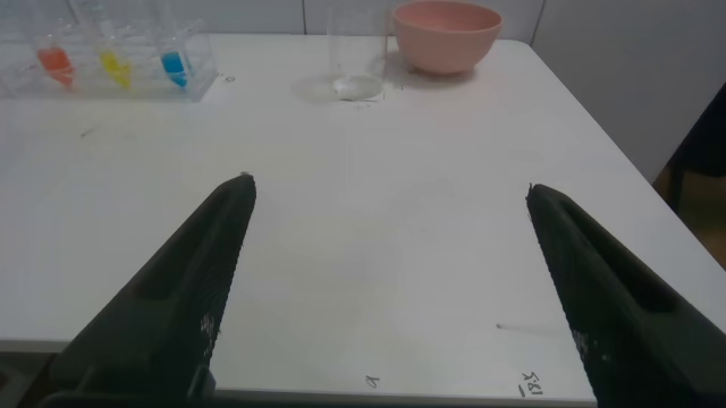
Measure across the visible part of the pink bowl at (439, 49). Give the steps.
True span ≈ 12.8 cm
Opposite edges: (396, 37), (496, 37)
Span in the image = 496 - 396 = 100 px
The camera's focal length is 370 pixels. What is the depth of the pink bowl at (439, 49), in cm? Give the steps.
Distance = focal length · true span / span in the image = 370 · 12.8 / 100 = 47.4 cm
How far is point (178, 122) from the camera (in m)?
0.42
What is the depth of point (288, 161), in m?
0.37
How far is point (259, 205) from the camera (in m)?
0.32
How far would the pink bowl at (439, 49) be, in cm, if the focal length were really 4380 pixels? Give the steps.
Distance = focal length · true span / span in the image = 4380 · 12.8 / 100 = 560.6 cm
